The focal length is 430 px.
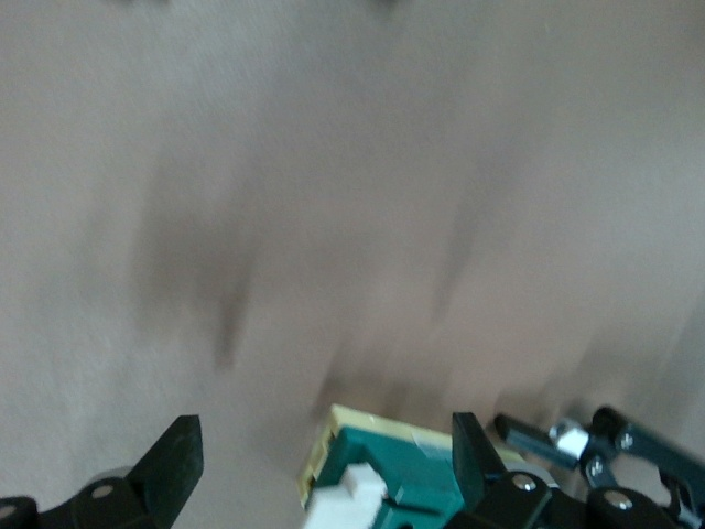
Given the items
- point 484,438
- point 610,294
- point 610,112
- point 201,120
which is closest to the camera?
point 484,438

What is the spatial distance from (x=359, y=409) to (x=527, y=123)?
153 mm

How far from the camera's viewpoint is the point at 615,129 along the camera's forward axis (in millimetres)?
207

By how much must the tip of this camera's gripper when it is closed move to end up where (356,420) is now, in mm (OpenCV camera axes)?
(11, 11, 30)

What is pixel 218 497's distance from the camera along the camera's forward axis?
191 mm

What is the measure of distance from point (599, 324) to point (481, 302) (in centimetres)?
7.9

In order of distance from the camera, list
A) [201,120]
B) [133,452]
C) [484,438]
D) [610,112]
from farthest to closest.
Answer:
[610,112], [133,452], [201,120], [484,438]

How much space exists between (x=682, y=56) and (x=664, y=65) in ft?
0.04

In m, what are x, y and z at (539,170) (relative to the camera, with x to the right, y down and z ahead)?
(0.087, -0.045, 0.200)

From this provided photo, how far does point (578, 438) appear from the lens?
0.701 ft

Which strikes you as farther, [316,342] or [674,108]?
[674,108]

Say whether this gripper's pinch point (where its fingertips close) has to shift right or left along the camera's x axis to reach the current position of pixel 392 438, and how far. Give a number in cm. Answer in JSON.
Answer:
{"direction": "right", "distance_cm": 2.8}

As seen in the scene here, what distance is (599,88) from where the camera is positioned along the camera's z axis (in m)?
0.20

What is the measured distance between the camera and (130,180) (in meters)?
0.15

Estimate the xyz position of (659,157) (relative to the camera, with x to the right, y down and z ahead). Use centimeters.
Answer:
(15.7, -5.7, 21.8)

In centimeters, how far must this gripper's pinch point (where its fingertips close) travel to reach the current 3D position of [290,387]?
3.1

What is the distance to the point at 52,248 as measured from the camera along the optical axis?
15.0 cm

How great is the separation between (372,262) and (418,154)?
50mm

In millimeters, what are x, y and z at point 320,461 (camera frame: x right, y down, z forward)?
(-16, 88, 191)

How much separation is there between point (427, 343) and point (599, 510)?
115 millimetres

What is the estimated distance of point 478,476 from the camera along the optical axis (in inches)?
4.52

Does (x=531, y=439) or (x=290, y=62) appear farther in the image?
(x=531, y=439)

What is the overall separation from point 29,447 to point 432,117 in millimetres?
207

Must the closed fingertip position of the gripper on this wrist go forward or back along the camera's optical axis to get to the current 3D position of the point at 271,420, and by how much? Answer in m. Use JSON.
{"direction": "forward", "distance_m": 0.026}

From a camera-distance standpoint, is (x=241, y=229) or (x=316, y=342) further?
(x=316, y=342)

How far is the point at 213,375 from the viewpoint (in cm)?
17.8

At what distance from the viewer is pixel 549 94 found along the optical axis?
19.2 cm
